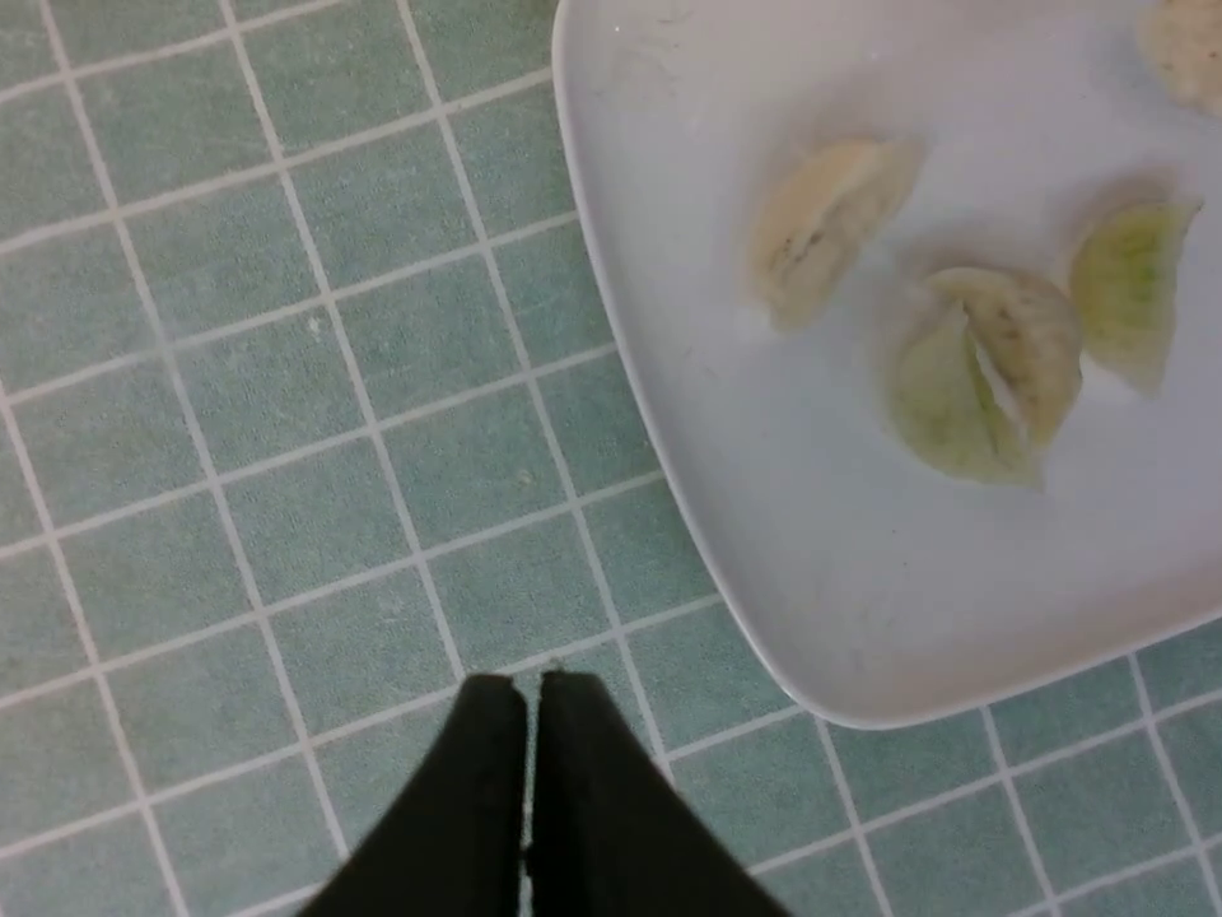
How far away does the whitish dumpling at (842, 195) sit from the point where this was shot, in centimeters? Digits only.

31.4

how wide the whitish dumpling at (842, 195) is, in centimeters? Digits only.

2.9

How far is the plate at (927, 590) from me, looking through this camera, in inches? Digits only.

13.2

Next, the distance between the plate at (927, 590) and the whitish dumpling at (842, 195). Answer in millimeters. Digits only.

116

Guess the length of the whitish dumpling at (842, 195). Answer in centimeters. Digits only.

5.2

